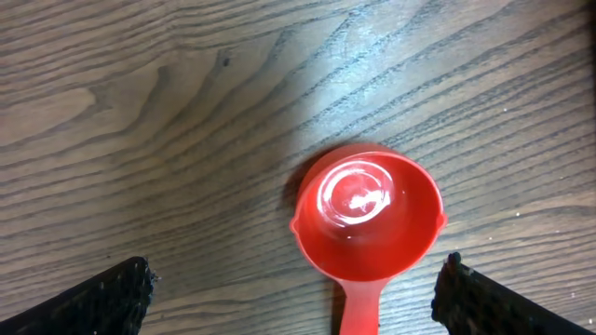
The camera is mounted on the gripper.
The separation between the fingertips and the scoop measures 0.07 meters.
